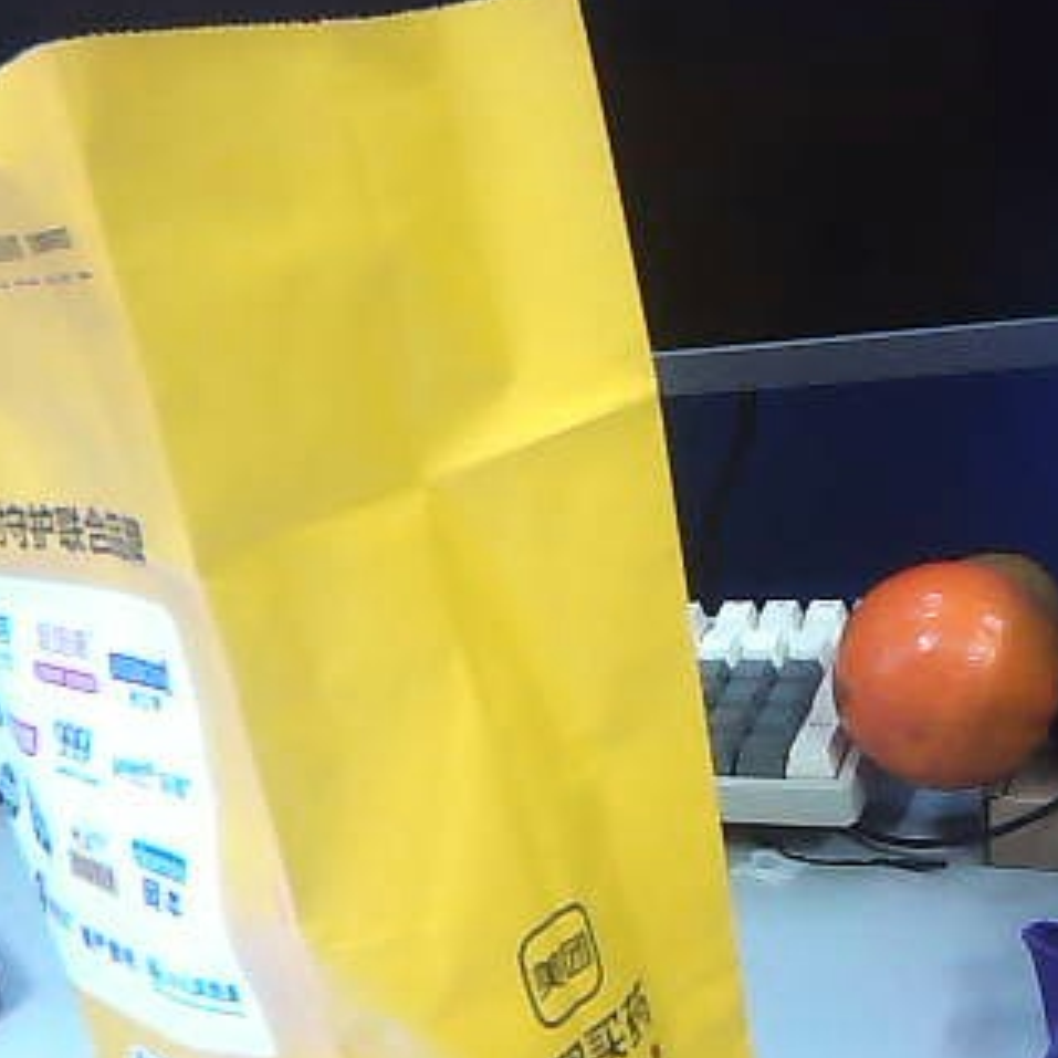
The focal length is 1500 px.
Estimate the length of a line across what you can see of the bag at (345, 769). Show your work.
Physical size ≈ 14.2 cm
Edges: (35, 877), (690, 650)
Size in the image = sqrt((690 - 35)^2 + (877 - 650)^2) = 693 px
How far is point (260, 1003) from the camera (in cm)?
26.1
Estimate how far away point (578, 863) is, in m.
0.27
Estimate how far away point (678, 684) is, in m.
0.28
